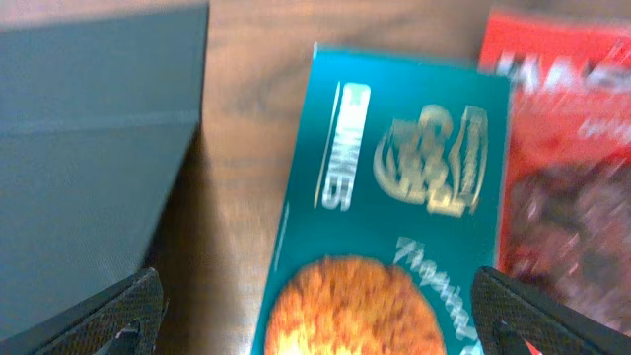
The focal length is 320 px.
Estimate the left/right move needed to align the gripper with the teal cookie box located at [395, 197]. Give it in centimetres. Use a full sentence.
The lateral offset of the teal cookie box located at [395, 197] from the gripper fingertips is 3.0 cm right.
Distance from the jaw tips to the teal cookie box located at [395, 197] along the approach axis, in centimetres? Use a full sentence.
Moving straight along its axis, the tool tip reaches the level of the teal cookie box located at [395, 197] after 3.2 cm.
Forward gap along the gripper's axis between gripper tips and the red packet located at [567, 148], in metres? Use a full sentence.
The forward offset of the red packet located at [567, 148] from the gripper's fingertips along the tool axis is 0.050 m.
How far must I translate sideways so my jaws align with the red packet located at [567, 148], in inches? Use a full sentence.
To line the gripper up with the red packet located at [567, 148], it needs to move 4.0 in right.
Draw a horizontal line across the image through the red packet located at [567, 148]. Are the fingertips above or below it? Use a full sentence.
In the image, the fingertips are below the red packet located at [567, 148].
